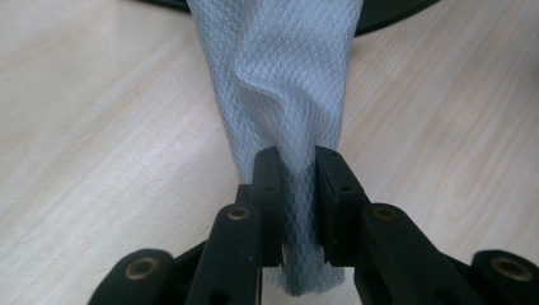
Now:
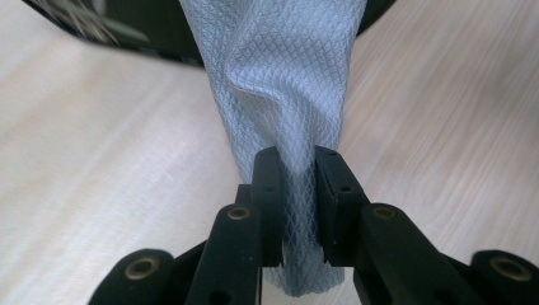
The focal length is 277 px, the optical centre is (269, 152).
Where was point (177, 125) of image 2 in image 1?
[191, 85]
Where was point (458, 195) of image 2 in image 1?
[491, 189]
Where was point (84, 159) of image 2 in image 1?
[77, 115]
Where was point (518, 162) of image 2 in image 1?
out of view
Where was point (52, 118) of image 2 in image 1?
[41, 63]
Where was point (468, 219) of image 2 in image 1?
[501, 216]
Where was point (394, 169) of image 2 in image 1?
[427, 156]
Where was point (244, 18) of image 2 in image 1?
moved
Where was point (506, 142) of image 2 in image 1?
out of view
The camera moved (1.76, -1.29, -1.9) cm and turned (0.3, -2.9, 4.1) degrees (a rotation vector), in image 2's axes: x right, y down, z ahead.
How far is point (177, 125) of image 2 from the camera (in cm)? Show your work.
Match in image 1: (191, 85)
Lens distortion: small
With the camera's turn undone = (191, 85) rotated by (-0.3, 2.9, -4.1) degrees = (202, 93)
Parallax in y = 93 − 125 = -32 px
Pixels from centre = 93 − 152 = -59 px
Depth = (focal length × move down − pixels from centre × move ahead) ÷ parallax = (277 × (-1.29) − (-59) × (-1.9)) ÷ (-32) = (-357.33 − 112.1) ÷ (-32) = -469.43 ÷ (-32) = 14.7 cm
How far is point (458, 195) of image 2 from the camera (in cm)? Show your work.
Match in image 1: (491, 189)
Lens distortion: small
With the camera's turn undone = (491, 189) rotated by (-0.3, 2.9, -4.1) degrees = (517, 175)
Parallax in x = 517 − 458 = 59 px
Pixels from centre = 517 − 269 = 248 px
Depth = (focal length × move right − pixels from centre × move ahead) ÷ parallax = (277 × 1.76 − 248 × (-1.9)) ÷ 59 = (487.52 − (-471.2)) ÷ 59 = 958.72 ÷ 59 = 16.2 cm
